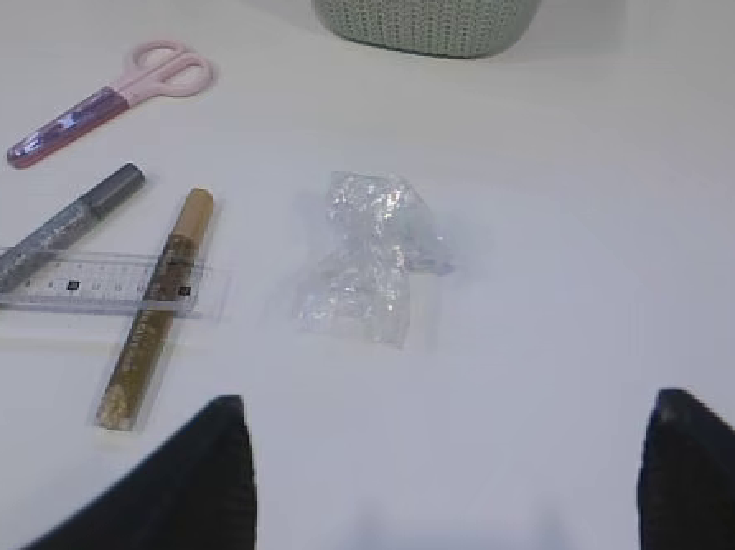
**Question:** For alignment with the scissors at (159, 63), is a left correction of the hand required?
1. Yes
2. No
**Answer:** 1

**Question:** How far in front of the end effector tip, along its axis, is the scissors at (159, 63)?
1. 0.667m
2. 0.384m
3. 1.158m
4. 0.221m
**Answer:** 2

